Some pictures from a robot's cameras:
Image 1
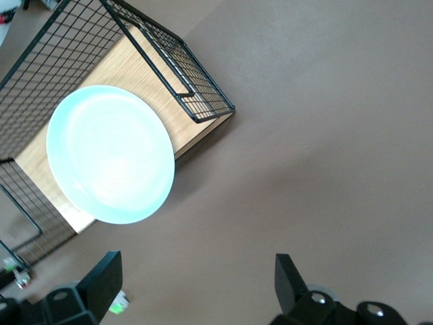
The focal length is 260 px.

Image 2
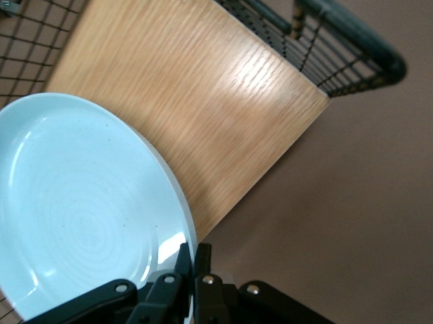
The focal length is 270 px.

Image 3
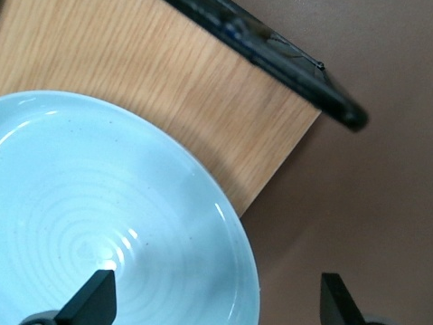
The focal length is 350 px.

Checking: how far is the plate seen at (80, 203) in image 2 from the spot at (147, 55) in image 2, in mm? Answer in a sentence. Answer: Measured in 3D, the distance from the plate seen at (80, 203) in image 2 to the spot at (147, 55) in image 2 is 106 millimeters.
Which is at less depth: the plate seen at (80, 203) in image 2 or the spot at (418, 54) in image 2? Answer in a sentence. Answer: When the plate seen at (80, 203) in image 2 and the spot at (418, 54) in image 2 are compared by distance to the camera, the closer is the plate seen at (80, 203) in image 2.
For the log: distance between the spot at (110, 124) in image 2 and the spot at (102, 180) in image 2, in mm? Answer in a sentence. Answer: The distance separating the spot at (110, 124) in image 2 and the spot at (102, 180) in image 2 is roughly 38 millimeters.
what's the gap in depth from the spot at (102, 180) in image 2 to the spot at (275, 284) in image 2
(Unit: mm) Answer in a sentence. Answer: With the spot at (102, 180) in image 2 set to zero depth, the spot at (275, 284) in image 2 sits at 184 millimeters.
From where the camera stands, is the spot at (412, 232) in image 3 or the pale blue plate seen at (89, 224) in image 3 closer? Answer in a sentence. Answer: Of the spot at (412, 232) in image 3 and the pale blue plate seen at (89, 224) in image 3, the one in front from the camera's view is the pale blue plate seen at (89, 224) in image 3.
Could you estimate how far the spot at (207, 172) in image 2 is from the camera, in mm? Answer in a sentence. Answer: The depth of the spot at (207, 172) in image 2 is 170 millimeters.
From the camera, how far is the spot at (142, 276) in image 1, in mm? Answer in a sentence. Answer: The spot at (142, 276) in image 1 sits 615 millimeters from the camera.
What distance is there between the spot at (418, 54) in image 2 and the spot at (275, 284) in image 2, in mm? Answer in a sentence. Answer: The direct distance between the spot at (418, 54) in image 2 and the spot at (275, 284) in image 2 works out to 306 millimeters.
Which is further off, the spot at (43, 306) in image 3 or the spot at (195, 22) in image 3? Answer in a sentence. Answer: Comparing how far the spot at (43, 306) in image 3 and the spot at (195, 22) in image 3 are from the camera, the farther is the spot at (43, 306) in image 3.
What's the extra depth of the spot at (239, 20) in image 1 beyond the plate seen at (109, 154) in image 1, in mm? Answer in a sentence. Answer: Depth-wise, the spot at (239, 20) in image 1 exceeds the plate seen at (109, 154) in image 1 by 76 millimeters.
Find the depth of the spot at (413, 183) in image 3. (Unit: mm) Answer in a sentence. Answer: Relative to the camera, the spot at (413, 183) in image 3 sits at a depth of 297 millimeters.
